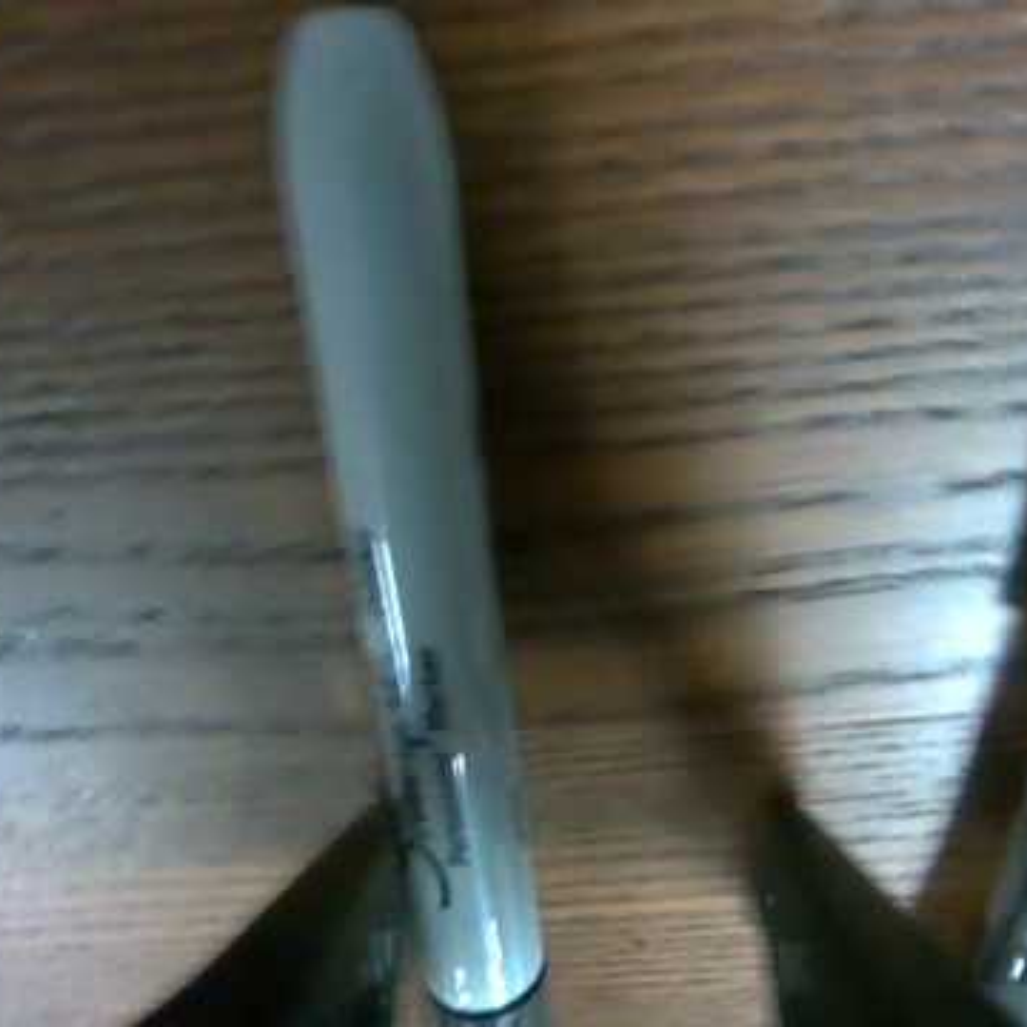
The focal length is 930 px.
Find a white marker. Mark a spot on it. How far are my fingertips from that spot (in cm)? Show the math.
Where the fingertips would meet: pixel (586, 850), depth ≈ 9.5 cm
White marker: pixel (358, 124), depth ≈ 6.1 cm
Ahead = object depth − fingertip depth = 6.1 − 9.5 = -3.4 cm
Right of the fingertips ≈ -1.5 cm
Down from the fingertips ≈ -6.0 cm
Total distance = √(ahead² + right² + down²) = √((-3.4)² + (-1.5)² + (-6.0)²) = 7.1 cm
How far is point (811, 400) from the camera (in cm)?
7.6
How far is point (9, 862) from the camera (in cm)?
10.2
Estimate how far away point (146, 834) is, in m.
0.099
